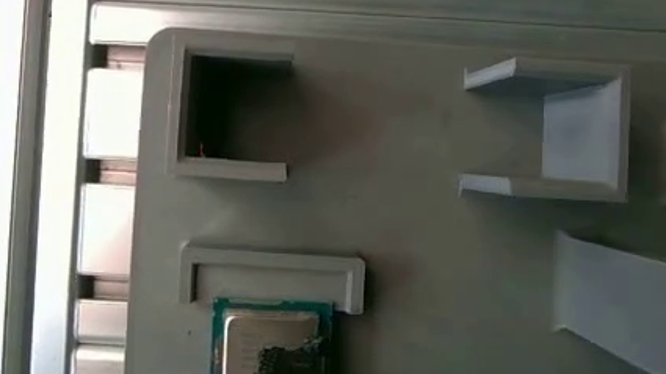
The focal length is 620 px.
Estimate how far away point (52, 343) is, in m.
0.21
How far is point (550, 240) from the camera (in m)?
0.21
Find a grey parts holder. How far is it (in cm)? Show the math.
Position in the image: (585, 94)
Opposite edges: (542, 198), (549, 60)
Span in the image = √((549 - 542)² + (198 - 60)²) = 138 px
Actual span ≈ 3.8 cm
Distance from the camera = focal length · actual span / span in the image = 620 · 3.8 / 138 = 17.1 cm
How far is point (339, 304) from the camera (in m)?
0.20
